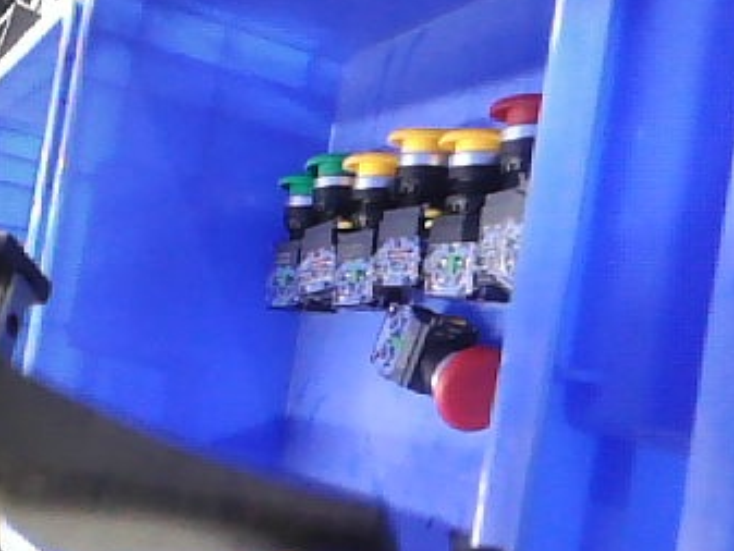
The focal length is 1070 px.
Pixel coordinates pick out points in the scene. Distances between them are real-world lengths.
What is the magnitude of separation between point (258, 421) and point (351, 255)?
136 millimetres

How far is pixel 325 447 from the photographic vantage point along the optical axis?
586 millimetres

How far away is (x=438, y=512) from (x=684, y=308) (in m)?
0.291

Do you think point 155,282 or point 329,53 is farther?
point 329,53

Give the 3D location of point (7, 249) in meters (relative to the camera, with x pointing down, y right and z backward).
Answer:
(-0.005, -0.071, -0.208)

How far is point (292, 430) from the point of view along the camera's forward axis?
0.620 m

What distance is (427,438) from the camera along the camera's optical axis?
0.510 m

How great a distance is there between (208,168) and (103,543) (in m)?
0.442

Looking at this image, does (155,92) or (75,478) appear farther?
(155,92)

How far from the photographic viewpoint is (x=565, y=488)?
0.701 ft

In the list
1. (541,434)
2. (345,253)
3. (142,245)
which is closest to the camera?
(541,434)

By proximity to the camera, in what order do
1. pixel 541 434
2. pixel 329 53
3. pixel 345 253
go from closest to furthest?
pixel 541 434 → pixel 345 253 → pixel 329 53

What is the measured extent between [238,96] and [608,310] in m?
0.442

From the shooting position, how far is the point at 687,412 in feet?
0.718

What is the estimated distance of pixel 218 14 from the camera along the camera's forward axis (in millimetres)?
610

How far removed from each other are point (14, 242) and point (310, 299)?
382mm

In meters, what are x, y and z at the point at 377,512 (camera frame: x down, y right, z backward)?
(0.039, 0.002, -0.177)

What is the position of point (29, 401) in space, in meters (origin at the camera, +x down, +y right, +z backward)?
(0.022, -0.060, -0.185)

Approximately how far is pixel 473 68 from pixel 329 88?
0.136 meters

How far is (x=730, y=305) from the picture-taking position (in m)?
0.176

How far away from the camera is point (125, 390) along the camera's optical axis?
23.19 inches

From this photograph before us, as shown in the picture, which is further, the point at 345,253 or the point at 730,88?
the point at 345,253

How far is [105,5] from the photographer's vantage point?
588 millimetres
